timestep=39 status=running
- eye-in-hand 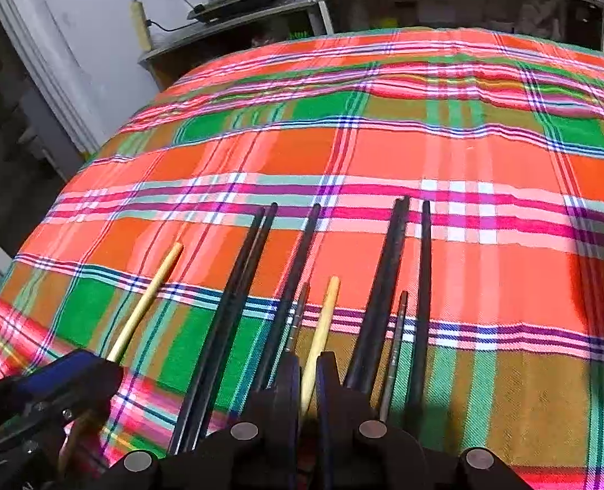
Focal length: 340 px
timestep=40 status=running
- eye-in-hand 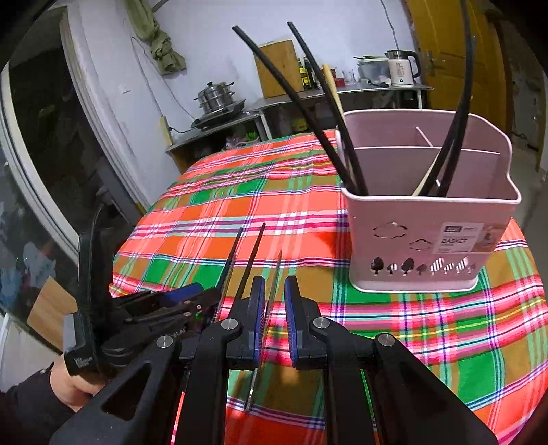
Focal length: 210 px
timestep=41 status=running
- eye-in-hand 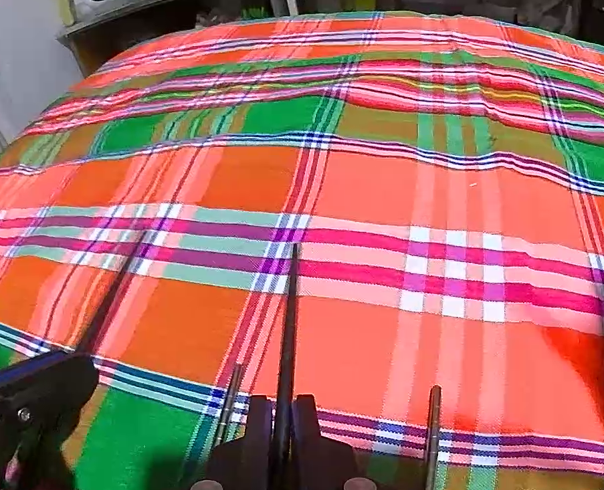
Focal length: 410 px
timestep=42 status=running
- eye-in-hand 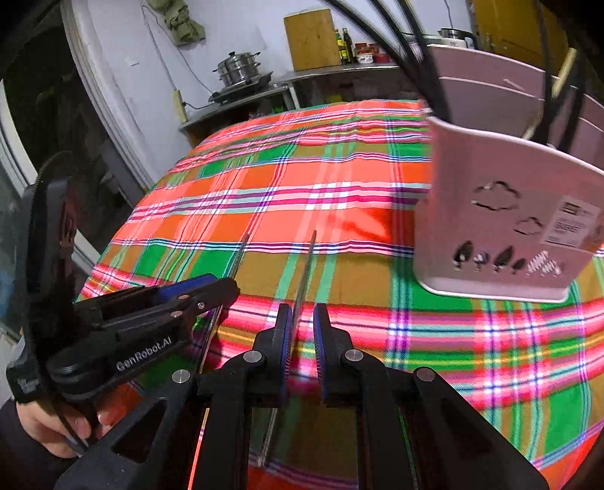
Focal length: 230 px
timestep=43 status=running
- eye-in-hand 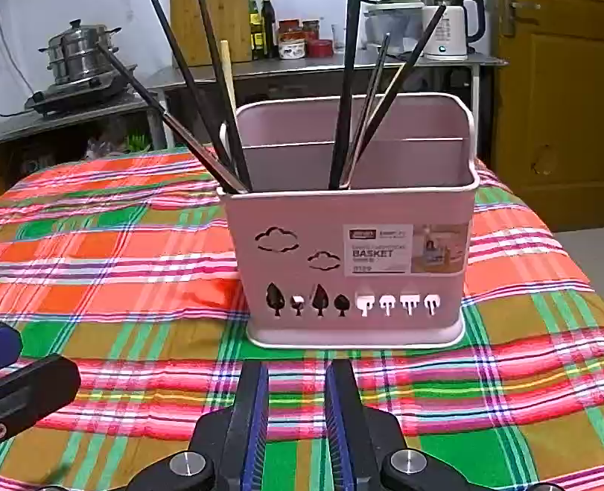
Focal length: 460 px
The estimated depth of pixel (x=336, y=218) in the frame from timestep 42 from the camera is 8.0 in.
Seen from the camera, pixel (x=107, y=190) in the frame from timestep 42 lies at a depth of 75.7 in.
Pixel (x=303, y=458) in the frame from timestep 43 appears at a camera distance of 8.5 in.
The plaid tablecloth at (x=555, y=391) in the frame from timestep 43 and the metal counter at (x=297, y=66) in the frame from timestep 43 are 52.0 in apart.
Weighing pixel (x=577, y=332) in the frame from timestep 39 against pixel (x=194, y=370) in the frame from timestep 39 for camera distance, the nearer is pixel (x=577, y=332) in the frame from timestep 39.
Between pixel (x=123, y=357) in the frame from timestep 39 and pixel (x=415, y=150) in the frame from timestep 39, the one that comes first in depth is pixel (x=123, y=357) in the frame from timestep 39.
